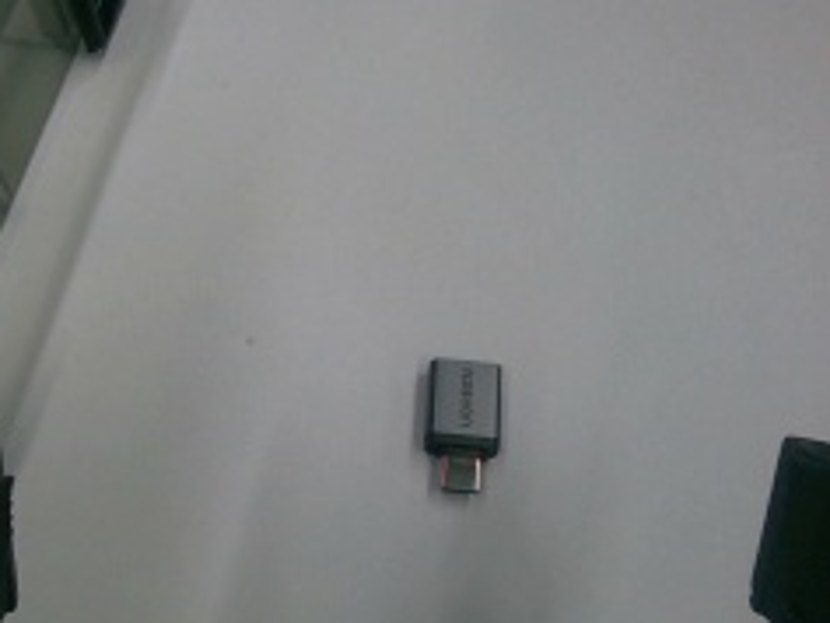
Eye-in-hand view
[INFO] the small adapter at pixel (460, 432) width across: 14 millimeters.
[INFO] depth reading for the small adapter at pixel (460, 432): 149 millimeters.
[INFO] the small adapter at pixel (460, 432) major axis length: 26 millimeters.
